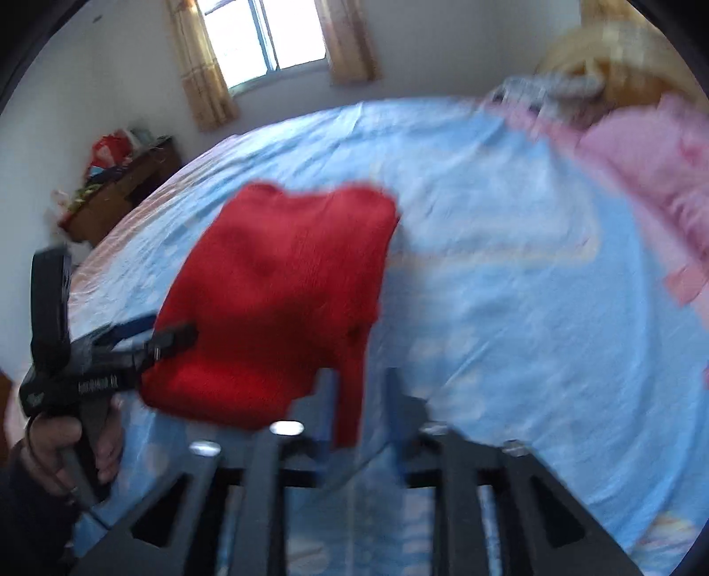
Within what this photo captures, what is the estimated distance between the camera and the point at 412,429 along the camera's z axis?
7.4 cm

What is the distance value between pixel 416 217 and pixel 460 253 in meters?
0.074

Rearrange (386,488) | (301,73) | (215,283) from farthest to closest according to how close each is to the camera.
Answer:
(301,73), (215,283), (386,488)

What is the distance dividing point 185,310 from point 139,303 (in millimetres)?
190

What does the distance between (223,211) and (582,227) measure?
0.402m

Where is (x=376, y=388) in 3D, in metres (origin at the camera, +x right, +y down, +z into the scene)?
(0.013, 0.052, 0.164)

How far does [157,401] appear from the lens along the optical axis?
0.518 ft

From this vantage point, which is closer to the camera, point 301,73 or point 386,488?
point 386,488

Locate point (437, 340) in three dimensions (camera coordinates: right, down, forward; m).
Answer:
(0.055, 0.024, 0.179)

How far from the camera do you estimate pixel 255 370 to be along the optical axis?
161 millimetres

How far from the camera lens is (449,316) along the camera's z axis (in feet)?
0.624

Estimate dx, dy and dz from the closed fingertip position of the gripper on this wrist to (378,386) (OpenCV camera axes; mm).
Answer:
(13, 14, 36)

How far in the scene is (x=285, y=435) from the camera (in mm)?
71

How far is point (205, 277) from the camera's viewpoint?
0.633 ft

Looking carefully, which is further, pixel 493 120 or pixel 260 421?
pixel 493 120

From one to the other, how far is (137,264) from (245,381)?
1.330ft

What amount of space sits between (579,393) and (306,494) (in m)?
0.178

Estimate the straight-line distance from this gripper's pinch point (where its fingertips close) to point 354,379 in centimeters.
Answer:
2.7

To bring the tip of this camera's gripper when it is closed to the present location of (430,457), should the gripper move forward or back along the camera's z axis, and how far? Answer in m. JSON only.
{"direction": "back", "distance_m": 0.064}

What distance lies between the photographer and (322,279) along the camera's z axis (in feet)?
0.574

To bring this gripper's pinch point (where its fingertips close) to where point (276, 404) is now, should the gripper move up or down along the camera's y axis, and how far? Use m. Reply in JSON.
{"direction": "down", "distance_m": 0.022}

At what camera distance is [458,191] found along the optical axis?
0.993 feet

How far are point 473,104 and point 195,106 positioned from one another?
2.008m

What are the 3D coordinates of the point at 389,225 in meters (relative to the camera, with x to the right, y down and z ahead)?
(0.029, -0.069, 0.229)

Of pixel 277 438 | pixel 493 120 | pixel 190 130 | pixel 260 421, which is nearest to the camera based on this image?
pixel 277 438

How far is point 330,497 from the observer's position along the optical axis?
12.2 cm

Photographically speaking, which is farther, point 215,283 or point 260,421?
point 215,283
